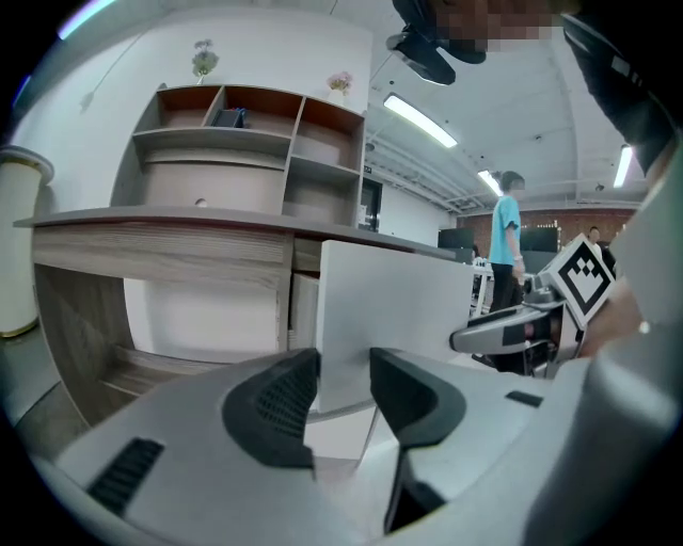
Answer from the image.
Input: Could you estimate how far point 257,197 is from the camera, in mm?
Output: 425 mm
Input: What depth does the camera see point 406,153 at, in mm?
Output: 2051 mm
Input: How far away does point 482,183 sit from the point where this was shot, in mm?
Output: 2308 mm
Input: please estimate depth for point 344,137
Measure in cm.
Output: 49.4 cm
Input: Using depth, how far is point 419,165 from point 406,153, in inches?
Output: 16.6 in
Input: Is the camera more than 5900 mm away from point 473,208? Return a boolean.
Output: False
